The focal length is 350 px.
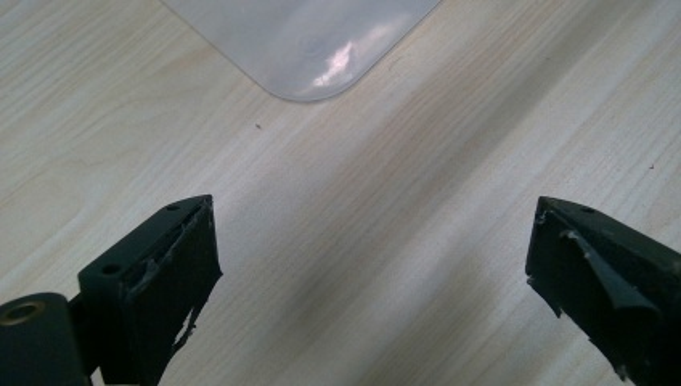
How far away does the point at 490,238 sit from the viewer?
12.5 cm

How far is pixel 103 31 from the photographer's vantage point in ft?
0.558

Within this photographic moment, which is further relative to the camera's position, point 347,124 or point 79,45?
point 79,45

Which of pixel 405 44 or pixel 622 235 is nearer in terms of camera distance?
pixel 622 235

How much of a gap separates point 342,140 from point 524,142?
71 millimetres

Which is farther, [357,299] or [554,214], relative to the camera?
[357,299]

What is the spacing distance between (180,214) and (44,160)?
0.387 feet

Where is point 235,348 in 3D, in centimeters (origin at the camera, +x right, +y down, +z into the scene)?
(-3.7, 5.4, 12.2)

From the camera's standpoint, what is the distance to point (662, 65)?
139 mm

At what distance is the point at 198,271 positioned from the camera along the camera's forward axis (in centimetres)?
8.4

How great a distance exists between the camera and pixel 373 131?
0.141 meters

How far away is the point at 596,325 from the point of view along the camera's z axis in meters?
0.071

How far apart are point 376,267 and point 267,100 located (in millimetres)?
84

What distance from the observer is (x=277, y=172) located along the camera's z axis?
140mm

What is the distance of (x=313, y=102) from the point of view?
0.485 ft

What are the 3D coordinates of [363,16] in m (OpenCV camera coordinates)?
(0.010, -0.080, 0.158)

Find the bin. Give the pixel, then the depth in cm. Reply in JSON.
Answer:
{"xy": [310, 49], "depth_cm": 15.6}

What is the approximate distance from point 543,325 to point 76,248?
0.578 feet
